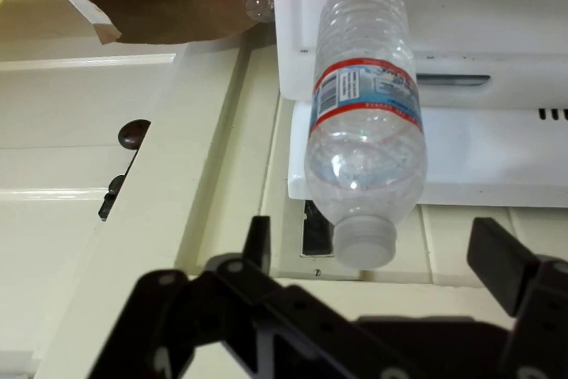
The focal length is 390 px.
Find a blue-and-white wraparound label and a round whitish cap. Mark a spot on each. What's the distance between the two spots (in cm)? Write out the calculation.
Blue-and-white wraparound label: at (369, 95), depth ≈ 18.7 cm
Round whitish cap: at (364, 242), depth ≈ 17.1 cm
Difference in the image plane ≈ 6.9 cm
Depth difference = 18.7 − 17.1 = 1.6 cm
Straight-line distance = √(difference in the image plane² + depth difference²) = √(6.9² + 1.6²) = 7.1 cm
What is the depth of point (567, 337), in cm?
8.1
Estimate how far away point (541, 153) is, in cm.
34.3
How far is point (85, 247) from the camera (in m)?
0.531
